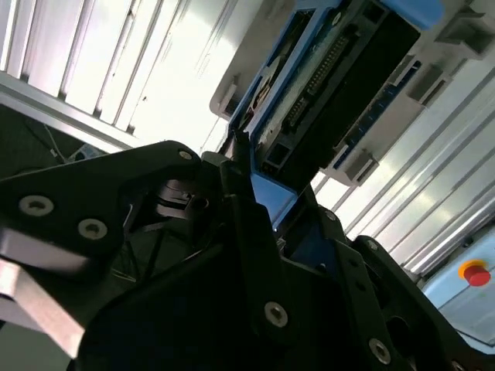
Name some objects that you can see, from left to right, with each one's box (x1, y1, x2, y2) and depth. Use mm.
- blue electronic module: [230, 0, 443, 226]; 106 mm
- red emergency stop button: [459, 260, 491, 287]; 412 mm

